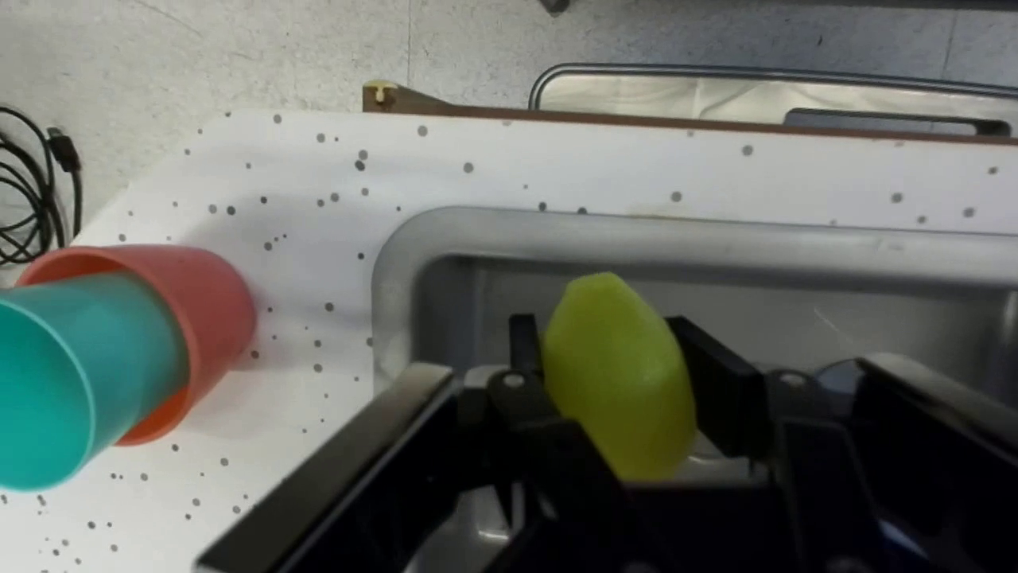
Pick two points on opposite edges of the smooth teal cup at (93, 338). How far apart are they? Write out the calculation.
True size ≈ 4.6 cm
Endpoints: (93, 274), (93, 455)
Size in pixels = 455 - 274 = 181 px
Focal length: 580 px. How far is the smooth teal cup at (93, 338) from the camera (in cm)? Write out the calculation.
Distance = focal length * true size / size in pixels = 580 * 4.6 / 181 = 14.7 cm
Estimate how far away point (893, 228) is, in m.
0.162
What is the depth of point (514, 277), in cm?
23.8
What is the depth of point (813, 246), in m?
0.167
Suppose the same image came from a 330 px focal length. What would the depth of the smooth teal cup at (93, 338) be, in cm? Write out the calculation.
Distance = focal length * true size / size in pixels = 330 * 4.6 / 181 = 8.4 cm
